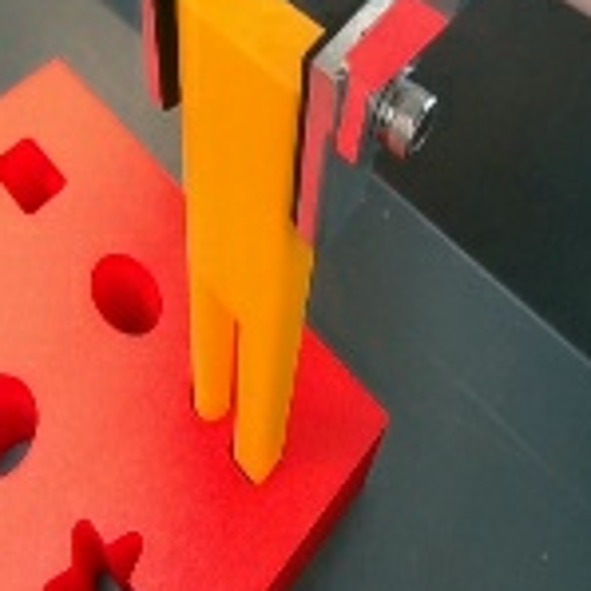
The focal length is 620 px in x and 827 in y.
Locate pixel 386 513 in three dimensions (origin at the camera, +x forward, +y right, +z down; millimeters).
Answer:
(294, 41, 75)

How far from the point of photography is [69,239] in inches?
10.95

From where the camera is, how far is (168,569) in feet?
0.73

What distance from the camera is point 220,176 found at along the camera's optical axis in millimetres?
149

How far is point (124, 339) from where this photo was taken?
0.26 metres

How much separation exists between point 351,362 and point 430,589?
8.8cm

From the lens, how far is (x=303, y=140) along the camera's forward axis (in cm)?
12.2

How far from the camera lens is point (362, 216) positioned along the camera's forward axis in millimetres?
368

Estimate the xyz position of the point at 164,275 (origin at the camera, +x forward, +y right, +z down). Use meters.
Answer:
(0.276, -0.059, -0.007)

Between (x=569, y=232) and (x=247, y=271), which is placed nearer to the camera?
(x=247, y=271)

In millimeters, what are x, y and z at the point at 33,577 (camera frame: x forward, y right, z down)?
(215, -94, 76)

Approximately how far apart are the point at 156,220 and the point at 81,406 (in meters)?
0.08

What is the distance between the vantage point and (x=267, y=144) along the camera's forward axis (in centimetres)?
13.1

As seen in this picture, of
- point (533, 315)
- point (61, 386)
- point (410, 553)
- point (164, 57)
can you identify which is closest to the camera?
point (164, 57)

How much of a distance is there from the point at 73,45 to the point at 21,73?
0.04m

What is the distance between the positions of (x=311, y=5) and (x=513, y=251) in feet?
0.51

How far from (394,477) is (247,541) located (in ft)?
0.31

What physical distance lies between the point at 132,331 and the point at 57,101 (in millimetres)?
101

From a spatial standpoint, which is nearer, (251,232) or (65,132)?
(251,232)

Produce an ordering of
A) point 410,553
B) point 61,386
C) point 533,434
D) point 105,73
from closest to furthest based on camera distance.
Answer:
point 61,386, point 410,553, point 533,434, point 105,73

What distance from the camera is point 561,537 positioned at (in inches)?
11.82

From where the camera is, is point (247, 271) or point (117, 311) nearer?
point (247, 271)

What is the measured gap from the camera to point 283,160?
130 mm
